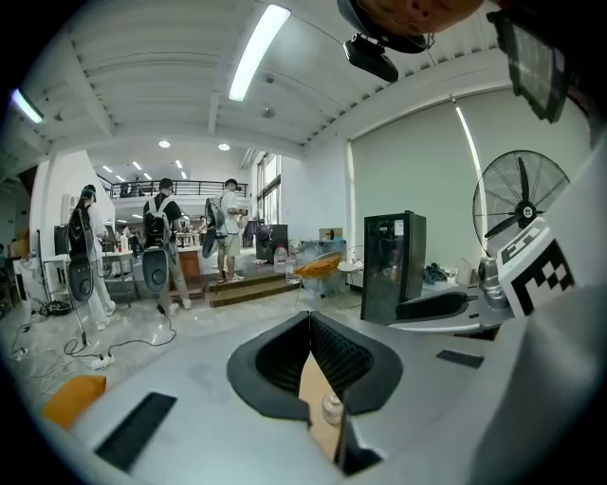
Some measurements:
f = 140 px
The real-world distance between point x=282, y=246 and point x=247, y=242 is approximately 4.22 m.
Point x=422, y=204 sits 1.39 m from the camera.
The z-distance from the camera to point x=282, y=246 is 2.57 m.
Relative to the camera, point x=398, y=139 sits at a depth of 1.48 m.
